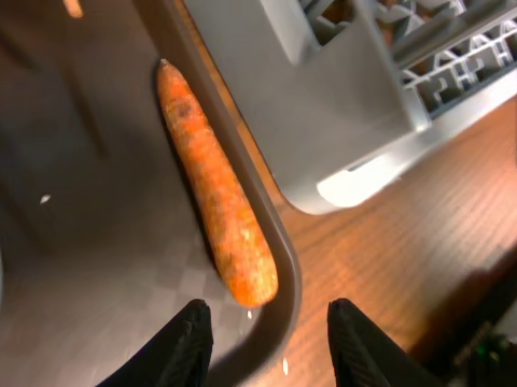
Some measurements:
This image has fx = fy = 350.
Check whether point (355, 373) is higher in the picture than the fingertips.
no
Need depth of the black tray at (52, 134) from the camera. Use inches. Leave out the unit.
6.2
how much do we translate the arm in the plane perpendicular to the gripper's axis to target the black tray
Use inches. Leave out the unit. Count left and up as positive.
+3.8, +1.1
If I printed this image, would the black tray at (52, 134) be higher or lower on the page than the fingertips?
higher
